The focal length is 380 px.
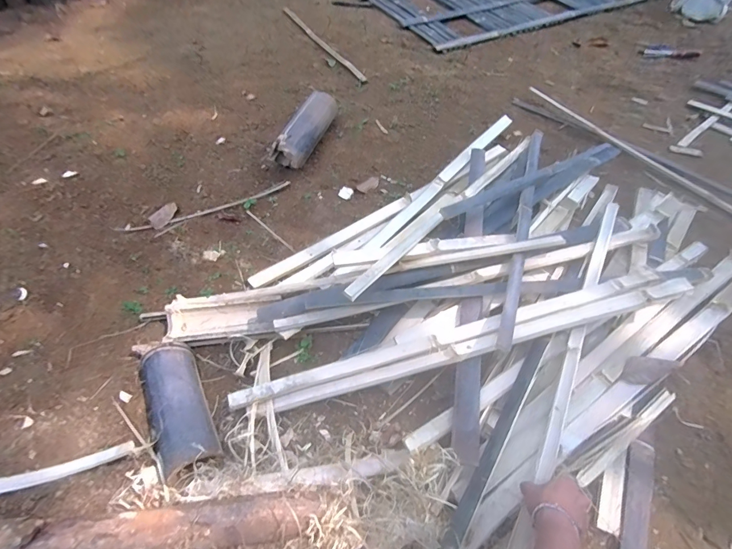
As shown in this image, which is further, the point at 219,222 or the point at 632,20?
the point at 632,20

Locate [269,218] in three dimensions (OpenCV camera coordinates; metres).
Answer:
(-0.276, -0.160, 1.070)

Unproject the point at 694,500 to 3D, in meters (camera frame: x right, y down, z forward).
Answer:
(0.574, 0.394, 0.655)

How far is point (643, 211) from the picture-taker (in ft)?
3.365

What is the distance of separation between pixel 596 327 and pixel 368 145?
87.6 centimetres

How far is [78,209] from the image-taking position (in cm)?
104.7

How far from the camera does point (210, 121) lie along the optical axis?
1.285 metres

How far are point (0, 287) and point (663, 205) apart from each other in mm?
1704

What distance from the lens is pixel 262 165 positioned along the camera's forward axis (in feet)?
3.906

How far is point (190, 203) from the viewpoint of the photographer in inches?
42.98

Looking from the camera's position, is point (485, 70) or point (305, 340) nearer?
point (305, 340)

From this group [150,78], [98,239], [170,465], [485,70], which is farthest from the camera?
[485,70]

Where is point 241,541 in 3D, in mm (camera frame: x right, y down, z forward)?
(-188, 402, 565)

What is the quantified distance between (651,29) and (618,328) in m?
2.049

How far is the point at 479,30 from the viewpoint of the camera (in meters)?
1.897

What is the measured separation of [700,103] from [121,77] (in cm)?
228.9

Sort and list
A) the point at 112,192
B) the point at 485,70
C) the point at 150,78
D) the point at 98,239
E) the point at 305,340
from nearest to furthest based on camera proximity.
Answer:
the point at 305,340 → the point at 98,239 → the point at 112,192 → the point at 150,78 → the point at 485,70

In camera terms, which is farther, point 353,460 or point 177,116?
point 177,116

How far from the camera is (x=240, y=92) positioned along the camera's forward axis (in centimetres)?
142.4

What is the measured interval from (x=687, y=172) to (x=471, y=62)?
0.973 m

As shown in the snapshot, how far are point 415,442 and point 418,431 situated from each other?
2.3cm

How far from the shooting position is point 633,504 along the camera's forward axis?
2.062 feet

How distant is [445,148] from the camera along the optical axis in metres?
1.306
